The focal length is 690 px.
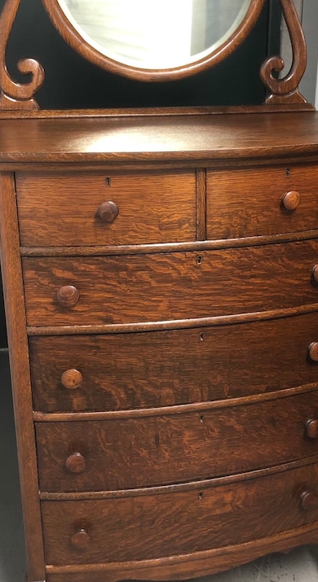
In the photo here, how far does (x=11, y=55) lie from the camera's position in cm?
254

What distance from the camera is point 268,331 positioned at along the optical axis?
1.55 metres

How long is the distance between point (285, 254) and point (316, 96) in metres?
1.12

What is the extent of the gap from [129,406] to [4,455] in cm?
106

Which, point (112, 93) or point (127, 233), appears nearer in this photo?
point (127, 233)

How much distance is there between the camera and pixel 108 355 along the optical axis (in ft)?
4.88

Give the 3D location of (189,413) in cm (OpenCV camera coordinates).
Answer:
(7, 28, 157)

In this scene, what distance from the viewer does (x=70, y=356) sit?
4.86 ft

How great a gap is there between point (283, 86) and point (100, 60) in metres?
0.50

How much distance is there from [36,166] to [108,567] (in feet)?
3.14

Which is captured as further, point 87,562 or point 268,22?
point 268,22

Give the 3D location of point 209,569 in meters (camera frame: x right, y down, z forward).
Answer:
(0.12, 0.68, 1.71)

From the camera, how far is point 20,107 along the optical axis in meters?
1.76

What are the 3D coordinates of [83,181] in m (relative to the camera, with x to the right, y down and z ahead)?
(-0.15, -0.22, 1.35)

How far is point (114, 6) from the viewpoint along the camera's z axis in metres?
1.83

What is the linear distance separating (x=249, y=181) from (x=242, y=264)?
178mm

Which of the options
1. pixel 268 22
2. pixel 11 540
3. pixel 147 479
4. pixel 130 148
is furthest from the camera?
pixel 268 22

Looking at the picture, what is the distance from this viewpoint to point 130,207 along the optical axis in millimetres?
1380

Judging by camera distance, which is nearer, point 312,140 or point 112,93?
point 312,140

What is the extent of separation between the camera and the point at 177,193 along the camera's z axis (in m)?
1.38

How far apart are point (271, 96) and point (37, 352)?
964mm

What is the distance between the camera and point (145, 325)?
57.8 inches

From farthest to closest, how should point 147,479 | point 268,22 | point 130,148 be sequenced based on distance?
point 268,22 > point 147,479 > point 130,148
